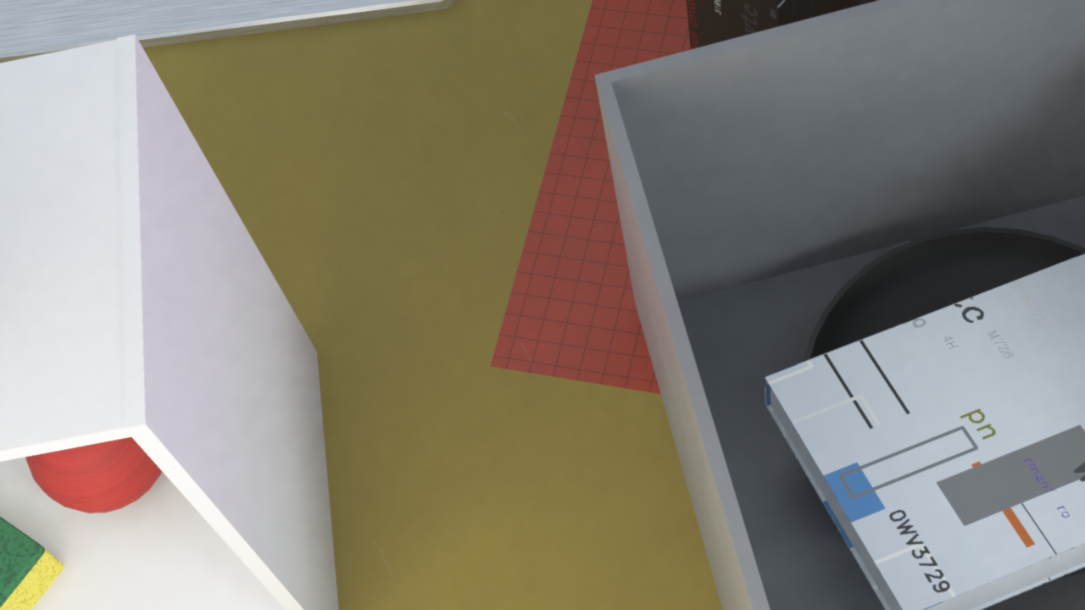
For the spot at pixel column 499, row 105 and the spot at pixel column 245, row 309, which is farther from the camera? spot at pixel column 499, row 105
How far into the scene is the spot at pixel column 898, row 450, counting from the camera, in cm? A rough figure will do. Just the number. 76
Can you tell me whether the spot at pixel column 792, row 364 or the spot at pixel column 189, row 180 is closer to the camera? spot at pixel column 189, row 180
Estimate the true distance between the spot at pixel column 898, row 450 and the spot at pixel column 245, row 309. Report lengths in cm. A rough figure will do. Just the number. 31
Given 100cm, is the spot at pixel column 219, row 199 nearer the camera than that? Yes.
